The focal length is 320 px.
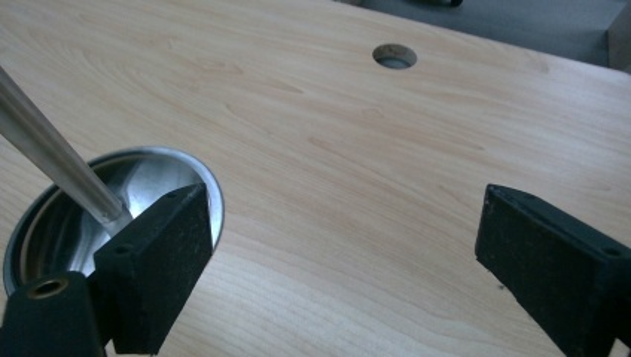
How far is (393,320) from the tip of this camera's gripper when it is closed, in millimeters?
126

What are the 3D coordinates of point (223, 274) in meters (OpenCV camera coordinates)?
(-0.061, 0.064, 0.217)

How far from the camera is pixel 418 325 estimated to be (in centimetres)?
19.9

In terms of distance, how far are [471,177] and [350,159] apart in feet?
0.327

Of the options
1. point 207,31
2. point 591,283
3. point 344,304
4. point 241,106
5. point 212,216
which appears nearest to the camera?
point 591,283

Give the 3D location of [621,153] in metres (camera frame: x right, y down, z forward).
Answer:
(0.268, -0.022, 0.280)

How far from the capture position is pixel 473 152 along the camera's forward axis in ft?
0.918

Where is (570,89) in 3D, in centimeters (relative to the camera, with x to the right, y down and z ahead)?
(26.5, -9.2, 33.1)

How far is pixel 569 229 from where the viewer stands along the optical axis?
0.069 metres

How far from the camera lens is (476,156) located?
27.7cm

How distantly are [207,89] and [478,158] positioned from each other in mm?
263

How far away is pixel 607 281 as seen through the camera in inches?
2.36

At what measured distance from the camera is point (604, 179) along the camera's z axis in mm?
265

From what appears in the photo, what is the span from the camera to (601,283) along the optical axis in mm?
60

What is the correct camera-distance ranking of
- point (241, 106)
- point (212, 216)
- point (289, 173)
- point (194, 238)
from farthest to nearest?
point (241, 106), point (289, 173), point (212, 216), point (194, 238)

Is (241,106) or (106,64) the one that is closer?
(241,106)

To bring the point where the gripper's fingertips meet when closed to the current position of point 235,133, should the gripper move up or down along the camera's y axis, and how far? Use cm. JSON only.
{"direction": "up", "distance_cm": 5.0}

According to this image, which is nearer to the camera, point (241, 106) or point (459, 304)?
point (459, 304)

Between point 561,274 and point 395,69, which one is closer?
point 561,274

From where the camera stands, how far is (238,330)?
19.6 centimetres

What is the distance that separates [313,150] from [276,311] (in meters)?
0.134

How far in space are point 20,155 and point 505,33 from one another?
1841 mm

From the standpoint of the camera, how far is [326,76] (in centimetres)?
34.0

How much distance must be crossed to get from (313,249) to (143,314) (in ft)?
0.551

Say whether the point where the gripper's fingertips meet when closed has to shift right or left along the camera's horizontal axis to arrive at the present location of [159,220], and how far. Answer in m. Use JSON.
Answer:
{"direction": "left", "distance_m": 0.044}

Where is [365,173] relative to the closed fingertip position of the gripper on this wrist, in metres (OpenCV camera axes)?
(0.033, -0.013, 0.154)
